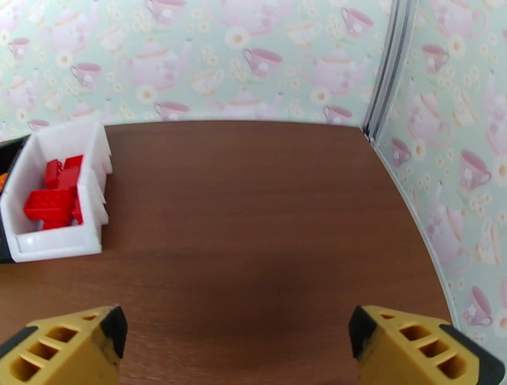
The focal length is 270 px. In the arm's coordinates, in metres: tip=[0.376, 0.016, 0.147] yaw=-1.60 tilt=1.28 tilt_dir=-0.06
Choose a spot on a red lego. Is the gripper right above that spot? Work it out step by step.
Red lego: at (46, 205)
Where the gripper would land: (234, 370)
Error right in the picture ≈ -0.219 m
Error up in the picture ≈ 0.130 m
Picture right, in the arm's axes = (cos(yaw), sin(yaw)) = (cos(-1.60), sin(-1.60)) = (-0.029, -1.000)
Picture up, in the arm's axes = (-sin(yaw), cos(yaw)) = (1.000, -0.029)
Move = error right × picture right + error up × picture up = -0.219 × (-0.029, -1.000) + 0.130 × (1.000, -0.029) = (0.136, 0.215) m
Target = tip + move = (0.376, 0.016) + (0.136, 0.215) = (0.512, 0.231) m
Length of the move = √(0.136² + 0.215²) = 0.254 m
Lined up (within 0.02 m)? 0.254 ≥ 0.02, so no
